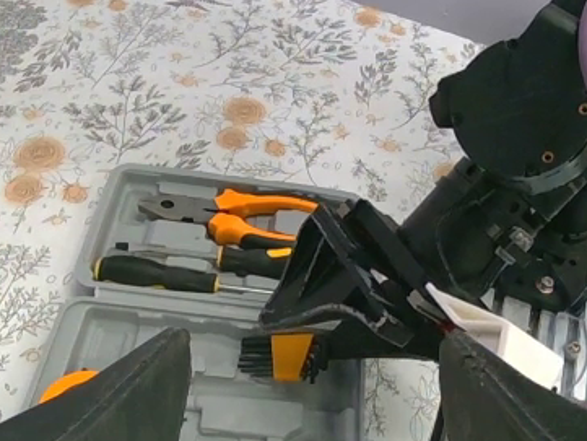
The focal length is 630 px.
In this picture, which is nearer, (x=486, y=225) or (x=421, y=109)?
(x=486, y=225)

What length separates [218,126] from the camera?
58.3 cm

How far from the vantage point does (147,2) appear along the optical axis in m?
0.70

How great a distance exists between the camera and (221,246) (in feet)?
1.56

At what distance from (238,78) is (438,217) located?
36.2 centimetres

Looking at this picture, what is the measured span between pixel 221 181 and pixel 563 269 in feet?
0.93

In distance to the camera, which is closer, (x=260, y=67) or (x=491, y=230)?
(x=491, y=230)

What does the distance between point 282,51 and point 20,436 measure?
62.5 centimetres

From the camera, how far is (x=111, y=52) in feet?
2.09

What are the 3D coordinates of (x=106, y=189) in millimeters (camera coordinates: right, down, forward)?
(-141, -23, 487)

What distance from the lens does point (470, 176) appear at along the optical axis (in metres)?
0.32

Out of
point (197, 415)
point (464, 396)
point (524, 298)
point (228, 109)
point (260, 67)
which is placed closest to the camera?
point (464, 396)

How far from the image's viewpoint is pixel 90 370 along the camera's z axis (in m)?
0.41

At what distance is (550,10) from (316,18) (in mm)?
508

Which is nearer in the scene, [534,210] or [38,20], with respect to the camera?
[534,210]

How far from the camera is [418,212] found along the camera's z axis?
0.34m

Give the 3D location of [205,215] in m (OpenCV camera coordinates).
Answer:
(-0.066, -0.003, 0.482)

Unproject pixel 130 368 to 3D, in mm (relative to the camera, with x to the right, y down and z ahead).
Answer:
(-29, 27, 115)

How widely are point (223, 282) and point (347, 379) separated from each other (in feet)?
0.36

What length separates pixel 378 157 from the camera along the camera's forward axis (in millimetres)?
579

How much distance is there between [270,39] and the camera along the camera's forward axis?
0.69 metres

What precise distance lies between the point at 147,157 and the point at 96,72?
126mm

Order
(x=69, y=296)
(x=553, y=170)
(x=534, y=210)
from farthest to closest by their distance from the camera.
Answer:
(x=69, y=296)
(x=534, y=210)
(x=553, y=170)
